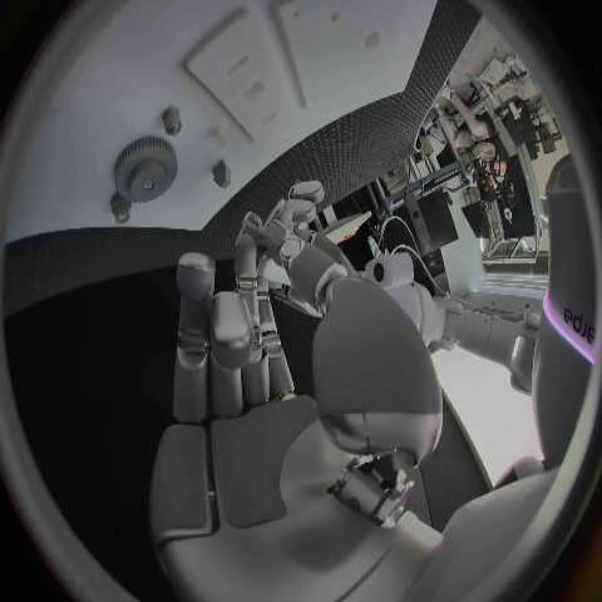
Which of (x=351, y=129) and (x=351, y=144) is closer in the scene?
(x=351, y=129)

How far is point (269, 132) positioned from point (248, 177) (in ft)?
0.257

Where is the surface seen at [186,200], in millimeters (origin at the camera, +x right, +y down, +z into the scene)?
(-147, -107, 181)

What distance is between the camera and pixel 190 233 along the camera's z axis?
26.4cm

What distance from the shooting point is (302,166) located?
27.1cm

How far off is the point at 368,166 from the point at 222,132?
404 mm

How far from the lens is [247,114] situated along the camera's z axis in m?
0.118

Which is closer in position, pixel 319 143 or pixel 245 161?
pixel 245 161

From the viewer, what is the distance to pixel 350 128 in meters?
0.211

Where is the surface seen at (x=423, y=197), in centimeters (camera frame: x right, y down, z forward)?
(87.2, -56.8, 88.6)

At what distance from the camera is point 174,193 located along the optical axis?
15.8cm

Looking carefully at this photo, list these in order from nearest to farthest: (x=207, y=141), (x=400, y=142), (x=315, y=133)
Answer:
1. (x=207, y=141)
2. (x=315, y=133)
3. (x=400, y=142)

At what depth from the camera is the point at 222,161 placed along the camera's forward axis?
0.162 meters

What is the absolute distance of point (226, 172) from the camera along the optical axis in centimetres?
16.3

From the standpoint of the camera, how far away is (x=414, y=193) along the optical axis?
0.913 m

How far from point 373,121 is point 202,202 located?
294 mm

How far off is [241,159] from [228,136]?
0.044 meters

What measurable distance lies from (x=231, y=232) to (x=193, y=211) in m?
0.164

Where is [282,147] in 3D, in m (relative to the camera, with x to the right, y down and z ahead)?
(-0.019, -0.170, 0.197)

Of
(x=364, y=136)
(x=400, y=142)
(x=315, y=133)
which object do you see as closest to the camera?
(x=315, y=133)

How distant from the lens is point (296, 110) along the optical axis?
14.3 centimetres

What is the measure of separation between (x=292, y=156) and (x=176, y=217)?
0.192 m

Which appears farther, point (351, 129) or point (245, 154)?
point (351, 129)
